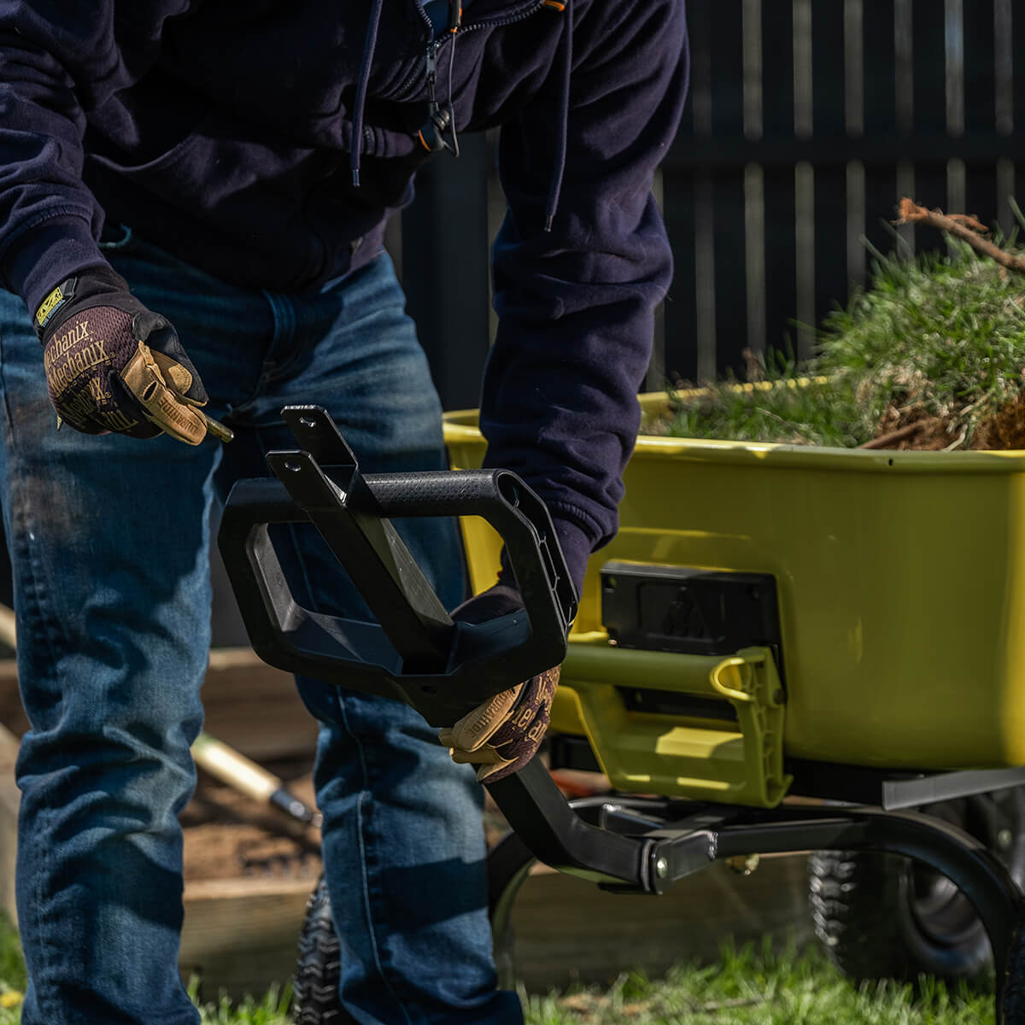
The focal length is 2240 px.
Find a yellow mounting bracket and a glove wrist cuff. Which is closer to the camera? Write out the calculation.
Yellow mounting bracket: at (682, 734), depth: about 203.3 cm
Glove wrist cuff: at (79, 295), depth: about 155.6 cm
Compare the depths: 155.6 < 203.3
Closer: glove wrist cuff
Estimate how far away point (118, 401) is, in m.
1.52
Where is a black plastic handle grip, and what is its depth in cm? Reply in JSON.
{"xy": [394, 579], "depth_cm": 159.3}
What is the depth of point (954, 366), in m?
2.02
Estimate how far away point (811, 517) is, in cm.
190.7
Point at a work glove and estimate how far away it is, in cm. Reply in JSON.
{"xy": [503, 711], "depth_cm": 165.9}
